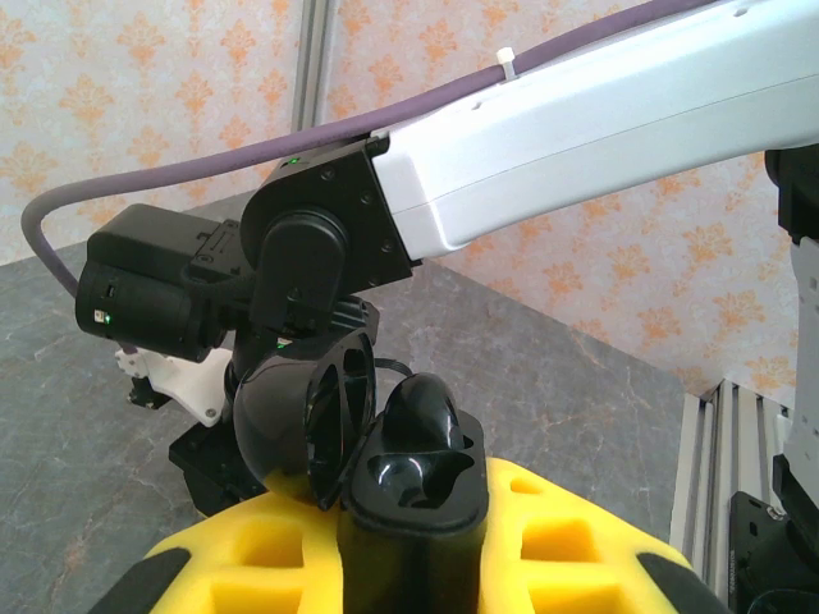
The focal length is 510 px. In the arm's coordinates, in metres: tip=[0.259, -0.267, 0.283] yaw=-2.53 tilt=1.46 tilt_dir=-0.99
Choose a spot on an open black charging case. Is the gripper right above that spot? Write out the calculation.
Open black charging case: pixel (411, 485)
Going straight down, the gripper lands at: (409, 494)
Gap right in the picture ~ -0.004 m
Gap up in the picture ~ -0.011 m
Picture right, in the arm's axes = (cos(yaw), sin(yaw)) = (cos(-2.53), sin(-2.53)) = (-0.819, -0.574)
Picture up, in the arm's axes = (-sin(yaw), cos(yaw)) = (0.574, -0.819)
Move = gap right * picture right + gap up * picture up = -0.004 * (-0.819, -0.574) + (-0.011) * (0.574, -0.819) = (-0.003, 0.011) m
Target = tip + move = (0.259, -0.267) + (-0.003, 0.011) = (0.256, -0.256) m
Distance to move = sqrt((-0.003)**2 + 0.011**2) = 0.011 m
Lined up (within 0.02 m)? 0.011 < 0.02, so yes
